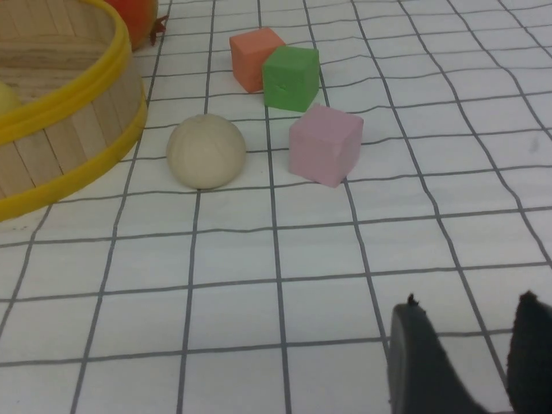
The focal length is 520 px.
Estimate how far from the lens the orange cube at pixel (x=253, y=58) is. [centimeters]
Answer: About 39.7 cm
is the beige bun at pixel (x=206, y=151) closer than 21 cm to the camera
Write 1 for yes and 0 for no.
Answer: 0
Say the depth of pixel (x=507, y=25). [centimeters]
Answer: About 47.8 cm
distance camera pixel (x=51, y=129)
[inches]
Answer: About 11.9 in
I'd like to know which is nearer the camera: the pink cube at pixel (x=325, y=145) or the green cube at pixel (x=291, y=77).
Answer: The pink cube
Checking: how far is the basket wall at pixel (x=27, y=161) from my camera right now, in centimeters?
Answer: About 30.3 cm
